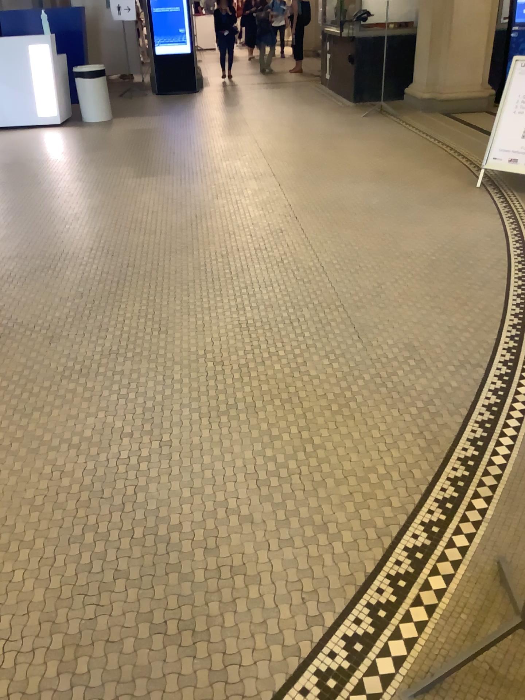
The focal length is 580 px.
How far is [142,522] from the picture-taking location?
1942 millimetres

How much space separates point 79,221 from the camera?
15.2 ft

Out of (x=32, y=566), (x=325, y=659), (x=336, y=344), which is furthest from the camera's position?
(x=336, y=344)

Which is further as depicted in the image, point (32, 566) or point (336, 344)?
point (336, 344)

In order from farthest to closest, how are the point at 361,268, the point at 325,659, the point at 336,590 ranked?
the point at 361,268
the point at 336,590
the point at 325,659

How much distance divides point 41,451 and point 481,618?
1.65m

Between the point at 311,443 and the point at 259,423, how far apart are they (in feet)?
0.79

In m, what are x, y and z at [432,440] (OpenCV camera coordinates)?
(0.66, 0.38, 2.25)

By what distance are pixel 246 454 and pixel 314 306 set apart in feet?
4.15

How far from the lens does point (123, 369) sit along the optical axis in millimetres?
2758

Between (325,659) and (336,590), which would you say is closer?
(325,659)

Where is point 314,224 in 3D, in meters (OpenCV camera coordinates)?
(0.40, -0.90, 4.40)

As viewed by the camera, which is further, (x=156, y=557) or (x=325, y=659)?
(x=156, y=557)

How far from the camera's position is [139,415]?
244 centimetres

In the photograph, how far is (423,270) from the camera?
3.61 metres

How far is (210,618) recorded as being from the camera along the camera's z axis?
163cm

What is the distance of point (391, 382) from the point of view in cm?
259

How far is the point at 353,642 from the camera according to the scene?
1.55 metres

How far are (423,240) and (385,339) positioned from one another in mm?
1406

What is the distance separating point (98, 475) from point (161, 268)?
192cm

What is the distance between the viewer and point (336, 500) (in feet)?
6.55

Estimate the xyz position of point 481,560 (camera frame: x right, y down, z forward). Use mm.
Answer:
(666, 660, 1756)

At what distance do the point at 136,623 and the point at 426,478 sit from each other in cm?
108
